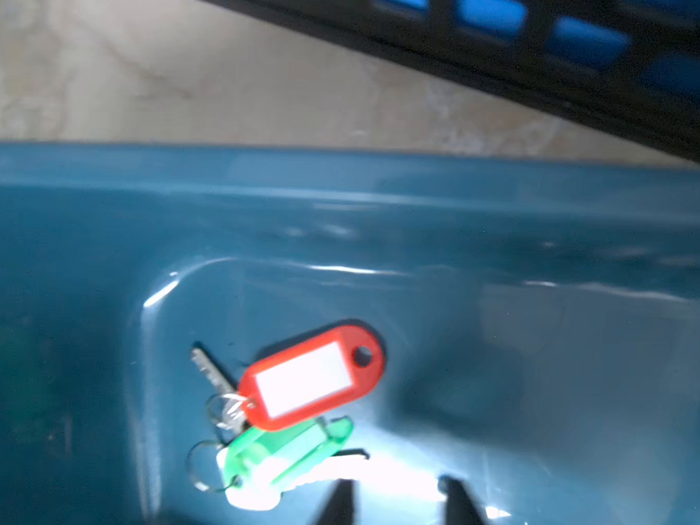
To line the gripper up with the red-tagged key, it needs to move two centimetres to the left.
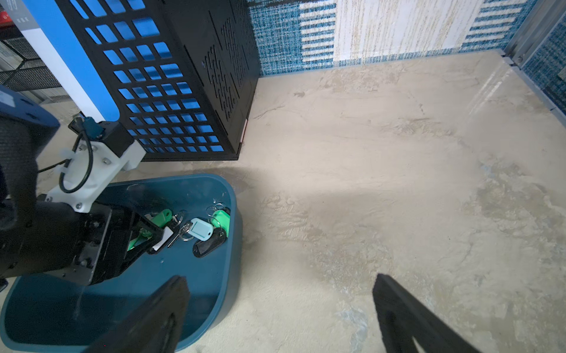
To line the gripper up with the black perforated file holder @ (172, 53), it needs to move twelve centimetres to the left.
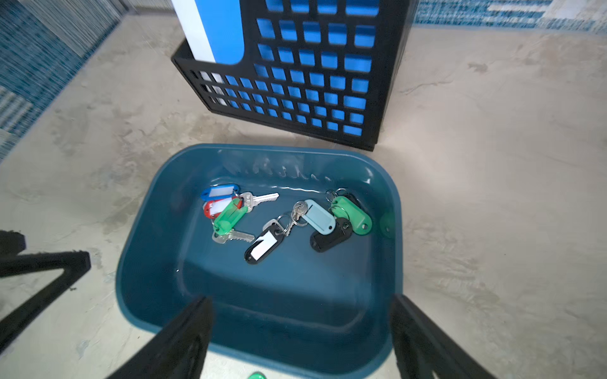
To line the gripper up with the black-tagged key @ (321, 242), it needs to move two centimetres to the right.
